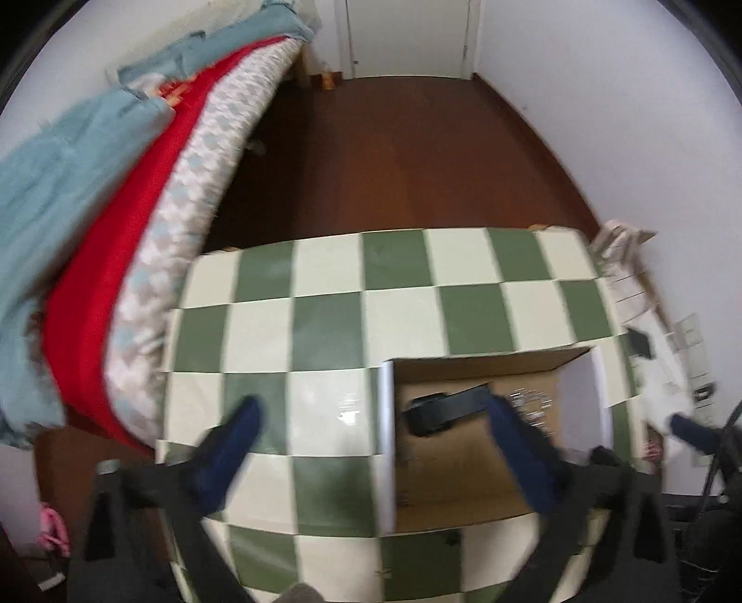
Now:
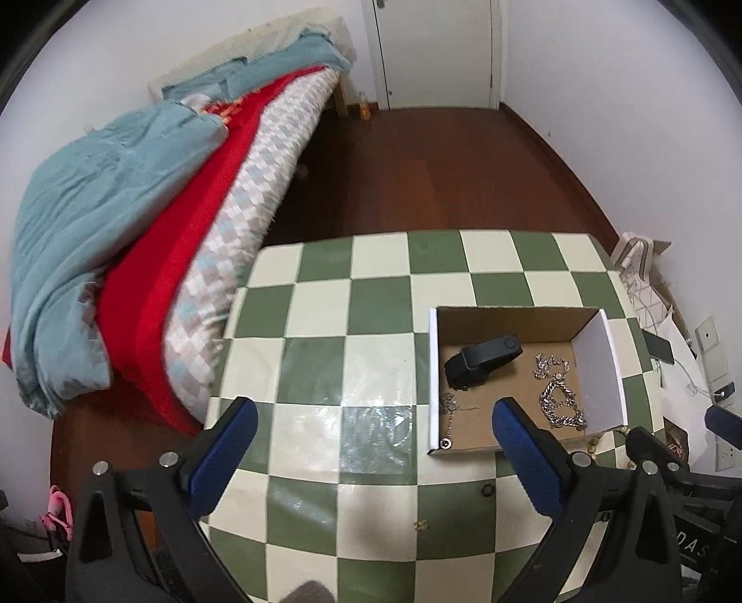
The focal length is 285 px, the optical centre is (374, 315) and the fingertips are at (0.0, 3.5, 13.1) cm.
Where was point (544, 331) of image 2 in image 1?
[522, 367]
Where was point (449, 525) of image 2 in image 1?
[414, 571]
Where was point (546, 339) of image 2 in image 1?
[525, 371]
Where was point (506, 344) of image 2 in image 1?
[476, 399]
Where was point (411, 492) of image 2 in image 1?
[373, 543]
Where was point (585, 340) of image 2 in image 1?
[571, 374]
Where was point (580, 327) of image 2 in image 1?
[566, 360]
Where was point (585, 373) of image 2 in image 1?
[567, 406]
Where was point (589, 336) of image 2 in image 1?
[576, 371]
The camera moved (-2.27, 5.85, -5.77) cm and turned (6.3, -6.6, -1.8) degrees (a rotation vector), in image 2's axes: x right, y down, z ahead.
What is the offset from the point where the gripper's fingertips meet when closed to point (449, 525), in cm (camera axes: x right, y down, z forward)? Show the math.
Match in image 1: (414, 571)
Lens distortion: too large to triangulate
Depth by eye ≈ 20.6 cm
Right of the camera ≈ 7.1 cm
Down from the camera ≈ 19.6 cm
From the fingertips = (right, down, depth) − fingertips = (7.1, 19.6, 20.6) − (0.0, 3.5, 13.1) = (7.1, 16.1, 7.5) cm
Between the fingers? no
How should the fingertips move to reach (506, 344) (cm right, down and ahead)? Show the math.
Match in image 1: (476, 399)
Lens distortion: small
Without the rotation = (476, 399) rotated by (-6.3, 6.6, 1.8) degrees = (517, 444)
Parallax in y = 444 − 344 = 100 px
Pixels from centre = 444 − 315 = 129 px
Depth = (focal length × move down − pixels from centre × move ahead) / parallax = (285 × 5.85 − 129 × (-5.77)) / 100 = (1667.25 − (-744.33)) / 100 = 2411.58 / 100 = 24.1 cm
Right of the camera ≈ 12.2 cm
Down from the camera ≈ 2.7 cm
From the fingertips = (right, down, depth) − fingertips = (12.2, 2.7, 24.1) − (0.0, 3.5, 13.1) = (12.2, -0.8, 11.0) cm
Between the fingers? no
